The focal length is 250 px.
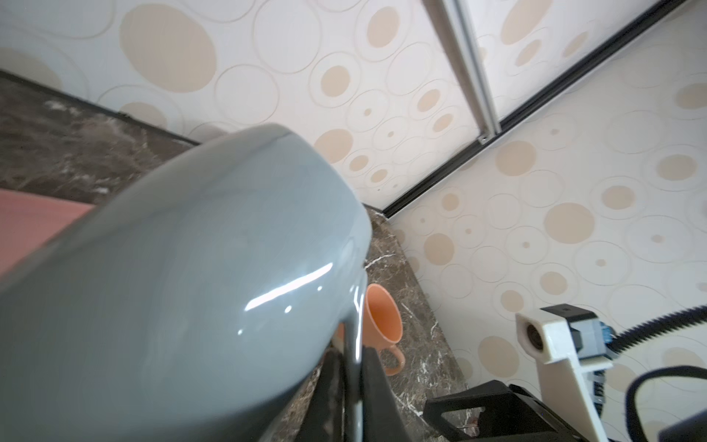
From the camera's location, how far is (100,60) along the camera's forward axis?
1.003ft

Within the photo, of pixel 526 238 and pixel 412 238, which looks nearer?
pixel 526 238

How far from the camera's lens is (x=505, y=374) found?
70.4cm

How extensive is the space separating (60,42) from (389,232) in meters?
0.76

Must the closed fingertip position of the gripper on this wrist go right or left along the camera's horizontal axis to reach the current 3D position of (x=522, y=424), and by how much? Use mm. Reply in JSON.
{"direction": "right", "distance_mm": 142}

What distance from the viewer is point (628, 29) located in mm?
626

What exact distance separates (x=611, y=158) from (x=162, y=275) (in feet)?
3.04

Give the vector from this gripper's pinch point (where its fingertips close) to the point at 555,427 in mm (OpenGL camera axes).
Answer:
(150, -89, -85)

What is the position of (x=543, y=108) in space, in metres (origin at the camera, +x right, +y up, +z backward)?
(0.570, 0.311, -0.727)

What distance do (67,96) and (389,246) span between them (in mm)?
704

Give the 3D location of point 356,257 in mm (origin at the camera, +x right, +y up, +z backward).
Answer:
(2, -10, -72)

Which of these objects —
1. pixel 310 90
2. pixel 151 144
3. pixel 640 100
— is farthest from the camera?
pixel 640 100

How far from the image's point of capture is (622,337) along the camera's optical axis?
190 mm

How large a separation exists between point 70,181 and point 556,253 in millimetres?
952

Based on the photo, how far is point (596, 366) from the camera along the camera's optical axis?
178 mm

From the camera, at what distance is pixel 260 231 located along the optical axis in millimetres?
57

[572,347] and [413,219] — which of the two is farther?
[413,219]

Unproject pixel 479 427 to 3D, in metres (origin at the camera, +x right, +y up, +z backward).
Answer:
(0.117, -0.174, -0.224)

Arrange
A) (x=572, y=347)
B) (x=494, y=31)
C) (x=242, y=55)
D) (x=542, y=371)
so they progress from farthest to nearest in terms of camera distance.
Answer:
1. (x=494, y=31)
2. (x=242, y=55)
3. (x=542, y=371)
4. (x=572, y=347)

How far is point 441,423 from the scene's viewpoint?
0.686 ft

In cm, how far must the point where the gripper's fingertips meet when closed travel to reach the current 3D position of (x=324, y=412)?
3.2

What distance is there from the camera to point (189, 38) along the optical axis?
0.33 metres

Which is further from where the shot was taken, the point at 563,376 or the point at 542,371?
the point at 542,371

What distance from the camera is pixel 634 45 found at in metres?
0.63

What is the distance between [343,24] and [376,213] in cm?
54.4

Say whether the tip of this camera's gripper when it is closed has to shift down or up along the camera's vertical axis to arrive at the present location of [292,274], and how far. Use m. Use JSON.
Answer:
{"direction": "up", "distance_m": 0.039}

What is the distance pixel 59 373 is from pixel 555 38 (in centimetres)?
85.3
